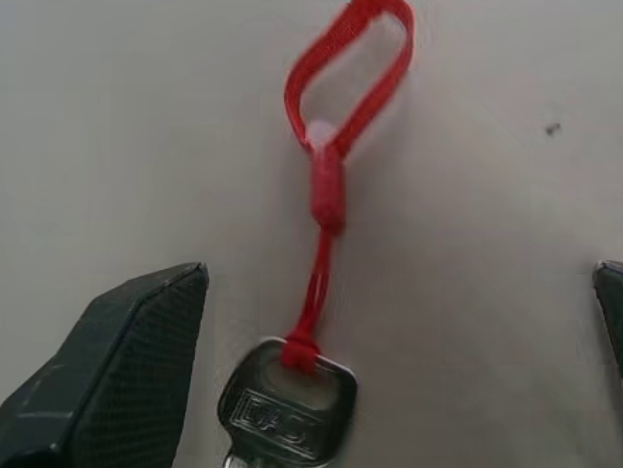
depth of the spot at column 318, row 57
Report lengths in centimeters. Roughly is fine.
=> 12
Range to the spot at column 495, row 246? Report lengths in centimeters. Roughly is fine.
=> 10
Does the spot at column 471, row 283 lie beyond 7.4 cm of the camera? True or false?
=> true
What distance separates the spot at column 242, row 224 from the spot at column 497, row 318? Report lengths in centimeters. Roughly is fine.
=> 5
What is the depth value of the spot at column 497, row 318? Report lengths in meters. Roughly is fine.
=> 0.10
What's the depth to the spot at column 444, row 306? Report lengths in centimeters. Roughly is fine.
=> 10
